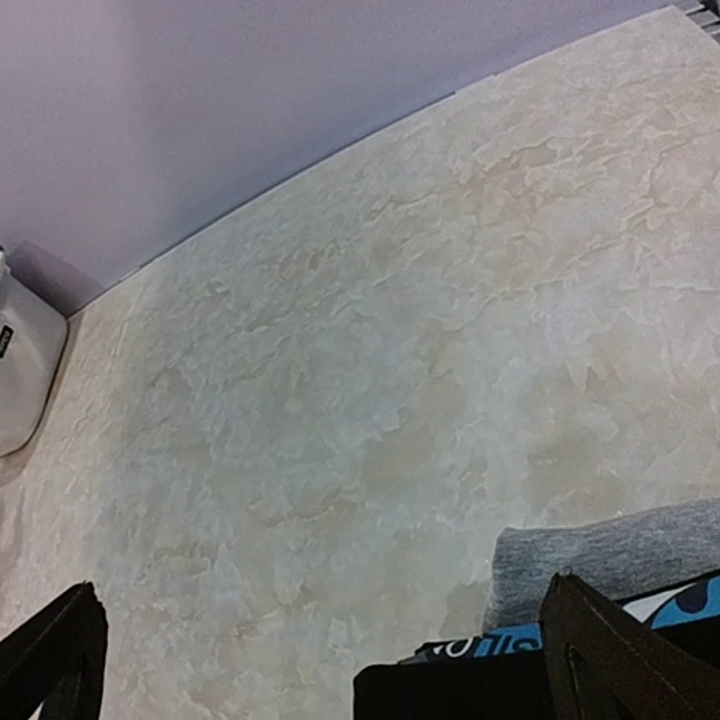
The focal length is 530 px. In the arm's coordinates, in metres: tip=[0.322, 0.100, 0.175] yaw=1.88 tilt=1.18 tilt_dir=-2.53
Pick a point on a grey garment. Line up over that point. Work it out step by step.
Grey garment: pixel (632, 554)
Going straight down, the gripper lands at: (506, 637)
Gap right in the picture ≈ 0.050 m
Gap up in the picture ≈ 0.023 m
Picture right, in the arm's axes = (cos(yaw), sin(yaw)) = (cos(1.88), sin(1.88)) = (-0.304, 0.953)
Picture up, in the arm's axes = (-sin(yaw), cos(yaw)) = (-0.953, -0.304)
Move = gap right * picture right + gap up * picture up = 0.050 * (-0.304, 0.953) + 0.023 * (-0.953, -0.304) = (-0.037, 0.041) m
Target = tip + move = (0.322, 0.100) + (-0.037, 0.041) = (0.285, 0.141) m
Distance to move = sqrt((-0.037)^2 + 0.041^2) = 0.055 m
Lined up before moving (within 0.02 m)? 0.055 >= 0.02, so no
